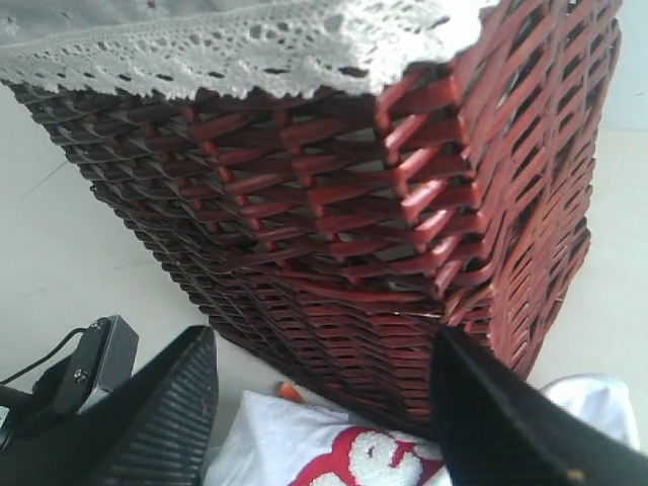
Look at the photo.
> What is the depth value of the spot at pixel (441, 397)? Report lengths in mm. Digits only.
109
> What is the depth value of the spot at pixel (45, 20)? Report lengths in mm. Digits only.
165
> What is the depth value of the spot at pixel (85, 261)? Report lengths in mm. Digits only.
627
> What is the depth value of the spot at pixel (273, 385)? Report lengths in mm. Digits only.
427
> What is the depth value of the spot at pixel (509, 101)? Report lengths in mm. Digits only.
158
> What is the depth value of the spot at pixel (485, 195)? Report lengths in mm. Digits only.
160
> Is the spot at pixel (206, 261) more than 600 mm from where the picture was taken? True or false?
False.
